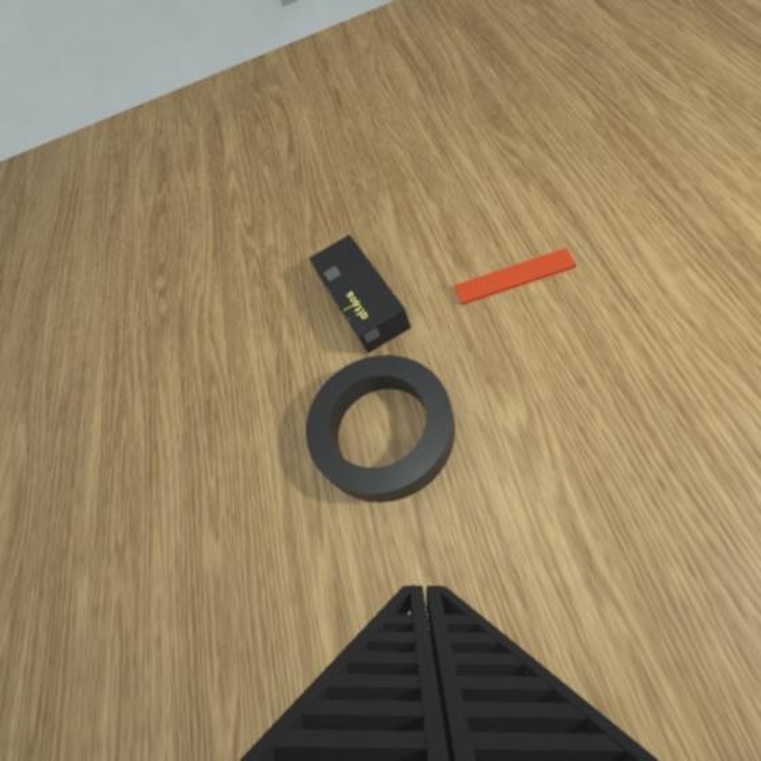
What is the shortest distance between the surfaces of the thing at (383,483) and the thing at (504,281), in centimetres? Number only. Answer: 7.7
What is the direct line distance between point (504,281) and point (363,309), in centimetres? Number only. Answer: 12.7
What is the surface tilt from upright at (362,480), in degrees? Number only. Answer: 90
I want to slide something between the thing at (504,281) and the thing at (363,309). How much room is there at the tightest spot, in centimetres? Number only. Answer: 4.9
